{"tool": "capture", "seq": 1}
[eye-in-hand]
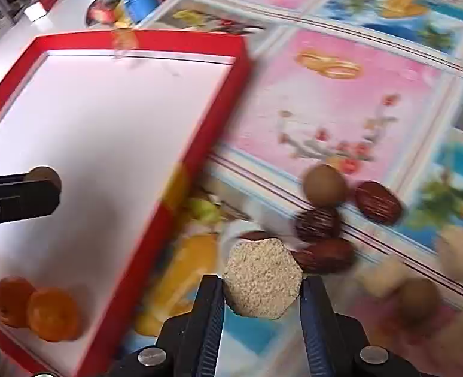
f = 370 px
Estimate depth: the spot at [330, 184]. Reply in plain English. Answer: Approximately 18.8 centimeters.
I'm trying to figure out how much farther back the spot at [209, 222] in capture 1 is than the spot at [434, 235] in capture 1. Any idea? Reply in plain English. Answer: Just about 4.7 centimeters.
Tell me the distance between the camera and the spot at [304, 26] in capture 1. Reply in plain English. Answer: It's 28.7 centimeters away.
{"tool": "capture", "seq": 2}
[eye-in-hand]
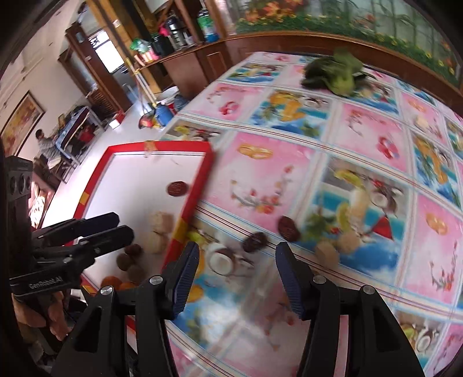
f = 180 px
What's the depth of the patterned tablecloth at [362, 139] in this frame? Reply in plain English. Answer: Close to 20.6 centimeters.
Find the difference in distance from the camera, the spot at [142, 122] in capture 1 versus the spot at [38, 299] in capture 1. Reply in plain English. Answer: That's about 8.2 centimeters.
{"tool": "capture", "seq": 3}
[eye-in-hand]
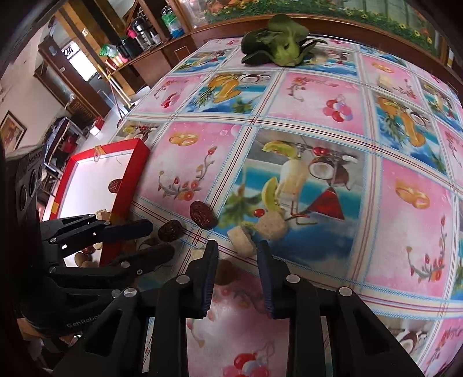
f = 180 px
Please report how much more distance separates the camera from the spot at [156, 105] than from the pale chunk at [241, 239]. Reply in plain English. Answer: Close to 16.9 centimeters.
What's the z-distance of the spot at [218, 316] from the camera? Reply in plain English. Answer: Maybe 12.8 centimeters.
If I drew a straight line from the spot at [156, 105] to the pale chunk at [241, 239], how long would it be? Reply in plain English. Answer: About 32.3 centimeters.
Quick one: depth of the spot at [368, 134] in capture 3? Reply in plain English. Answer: Approximately 15.5 centimeters.
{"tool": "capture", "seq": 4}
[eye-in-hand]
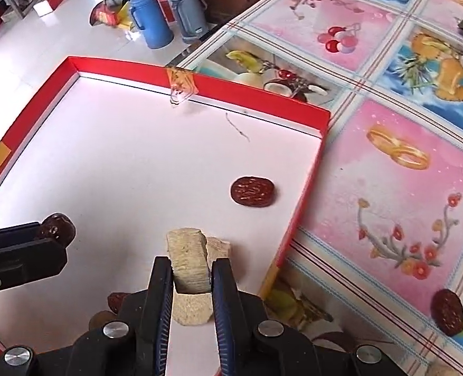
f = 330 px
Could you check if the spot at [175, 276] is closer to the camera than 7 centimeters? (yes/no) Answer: no
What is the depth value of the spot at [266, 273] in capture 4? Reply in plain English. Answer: Around 19.2 centimeters.
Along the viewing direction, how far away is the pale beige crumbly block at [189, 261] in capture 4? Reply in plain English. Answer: The pale beige crumbly block at [189, 261] in capture 4 sits about 11.7 centimeters away.
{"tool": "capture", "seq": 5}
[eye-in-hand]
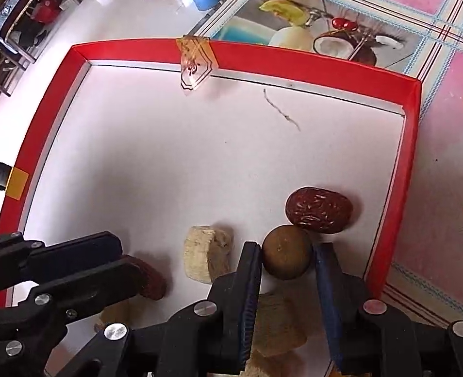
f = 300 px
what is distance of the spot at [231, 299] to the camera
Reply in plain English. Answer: The depth is 8.7 centimeters.
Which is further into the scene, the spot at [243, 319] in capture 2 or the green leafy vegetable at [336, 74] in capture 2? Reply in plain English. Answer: The green leafy vegetable at [336, 74] in capture 2 is further.
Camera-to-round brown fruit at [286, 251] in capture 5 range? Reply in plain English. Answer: Close to 11.4 centimeters.
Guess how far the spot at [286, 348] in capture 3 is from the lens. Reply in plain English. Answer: Maybe 10.3 centimeters.
